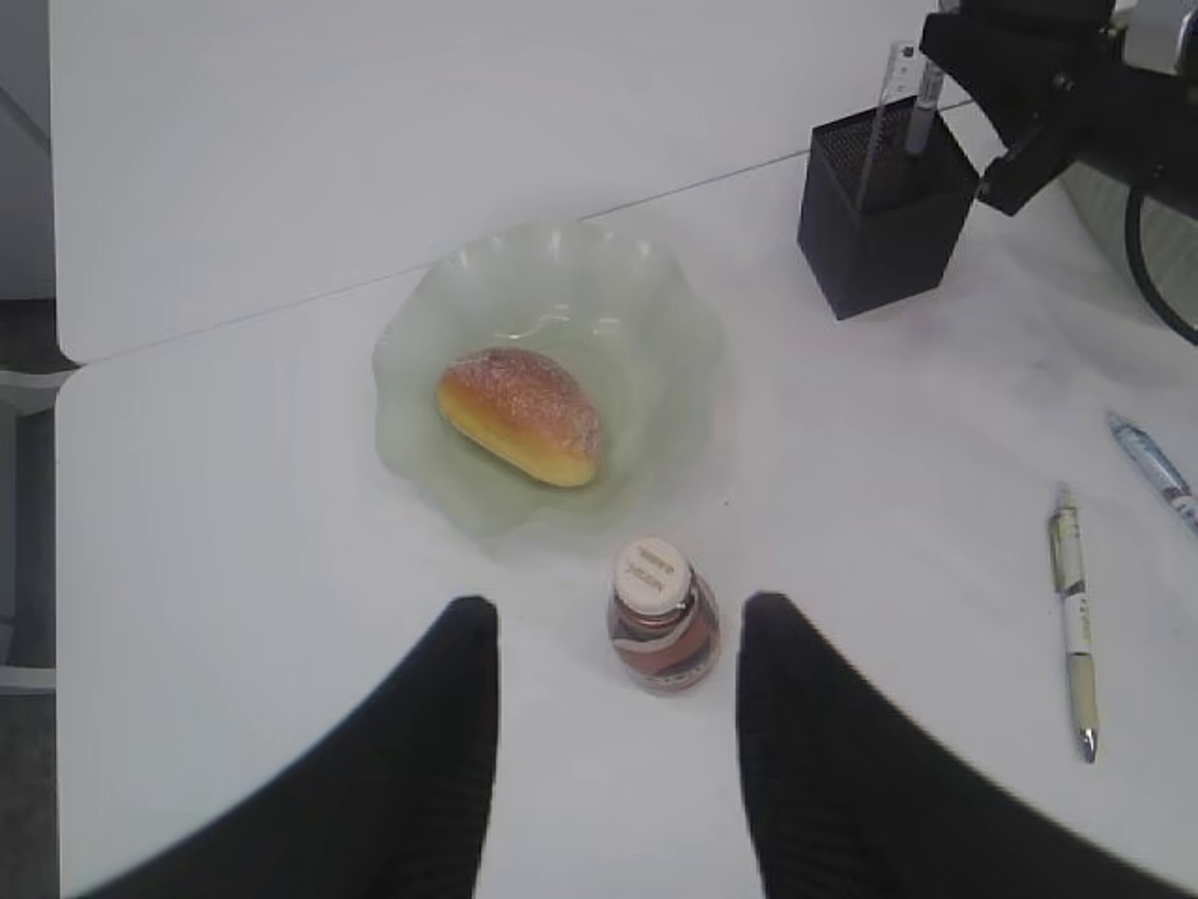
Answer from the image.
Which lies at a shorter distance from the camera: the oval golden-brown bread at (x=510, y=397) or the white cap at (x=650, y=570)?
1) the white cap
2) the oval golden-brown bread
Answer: 1
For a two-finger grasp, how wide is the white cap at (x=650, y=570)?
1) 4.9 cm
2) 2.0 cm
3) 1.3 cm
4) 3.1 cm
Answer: 4
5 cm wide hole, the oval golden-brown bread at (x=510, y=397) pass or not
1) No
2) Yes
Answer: 1
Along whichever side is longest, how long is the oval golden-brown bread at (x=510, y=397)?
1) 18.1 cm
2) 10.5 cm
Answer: 2
